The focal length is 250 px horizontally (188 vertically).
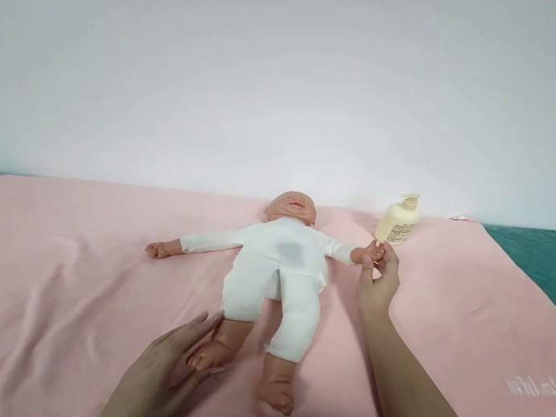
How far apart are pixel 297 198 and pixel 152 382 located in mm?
411

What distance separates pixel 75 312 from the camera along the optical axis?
38.8cm

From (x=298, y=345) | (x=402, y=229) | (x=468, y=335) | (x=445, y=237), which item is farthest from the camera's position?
(x=445, y=237)

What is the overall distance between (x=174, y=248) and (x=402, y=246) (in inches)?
18.89

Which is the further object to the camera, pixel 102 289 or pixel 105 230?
pixel 105 230

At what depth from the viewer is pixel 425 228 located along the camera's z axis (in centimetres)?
62.8

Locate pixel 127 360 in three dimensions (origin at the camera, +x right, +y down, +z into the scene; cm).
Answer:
(-18.2, 24.6, 32.9)

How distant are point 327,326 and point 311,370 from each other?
0.07 metres

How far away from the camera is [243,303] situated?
1.015 ft

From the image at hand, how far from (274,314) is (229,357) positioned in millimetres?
118

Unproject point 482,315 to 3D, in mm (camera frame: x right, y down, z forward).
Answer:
(351, 244, 383)

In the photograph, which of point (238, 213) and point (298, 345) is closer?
point (298, 345)

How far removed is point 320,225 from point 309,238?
0.505ft

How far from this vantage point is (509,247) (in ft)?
1.98

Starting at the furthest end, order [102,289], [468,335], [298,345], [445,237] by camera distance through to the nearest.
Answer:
[445,237]
[102,289]
[468,335]
[298,345]

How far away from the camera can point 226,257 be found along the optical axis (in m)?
0.51

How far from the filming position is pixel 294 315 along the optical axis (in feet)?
1.13

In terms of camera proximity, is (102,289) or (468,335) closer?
(468,335)

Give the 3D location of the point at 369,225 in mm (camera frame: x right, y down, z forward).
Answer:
(234, 59, 618)

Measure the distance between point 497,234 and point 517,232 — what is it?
0.288 feet

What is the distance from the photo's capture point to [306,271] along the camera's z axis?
1.324 ft

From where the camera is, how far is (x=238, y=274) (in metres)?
0.34

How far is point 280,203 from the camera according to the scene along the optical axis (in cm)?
53.9
